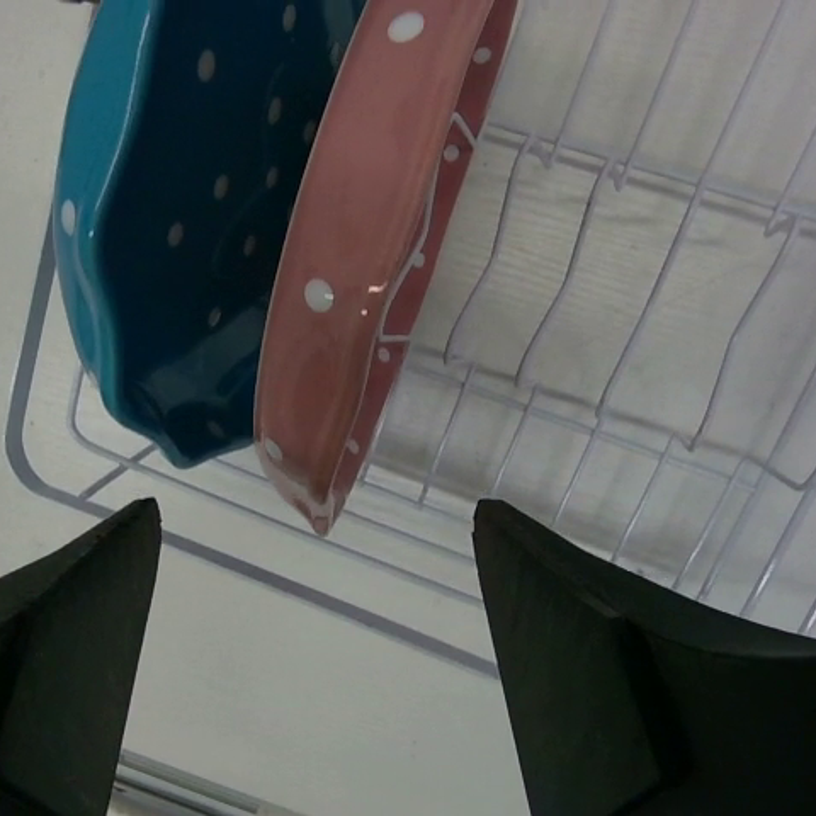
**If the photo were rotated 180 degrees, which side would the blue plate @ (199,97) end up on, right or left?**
Right.

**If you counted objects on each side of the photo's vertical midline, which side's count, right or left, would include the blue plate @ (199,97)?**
Left.

